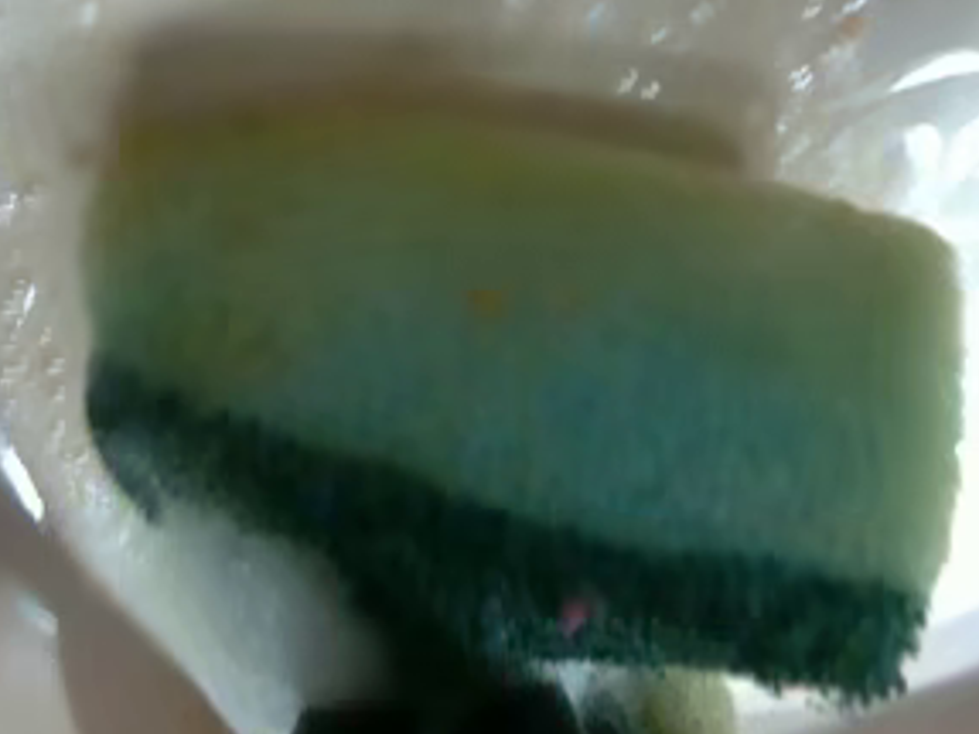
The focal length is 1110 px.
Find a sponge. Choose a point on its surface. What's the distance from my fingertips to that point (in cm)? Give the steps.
Where the fingertips would meet: pixel (437, 646), depth ≈ 9.5 cm
Sponge: pixel (533, 363), depth ≈ 7.3 cm
Ahead = object depth − fingertip depth = 7.3 − 9.5 = -2.2 cm
Right of the fingertips ≈ 0.7 cm
Down from the fingertips ≈ -2.7 cm
Distance = √(ahead² + right² + down²) = √((-2.2)² + 0.7² + (-2.7)²) = 3.6 cm
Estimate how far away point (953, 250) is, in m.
0.089
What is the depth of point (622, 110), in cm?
7.7
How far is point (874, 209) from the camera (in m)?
0.085
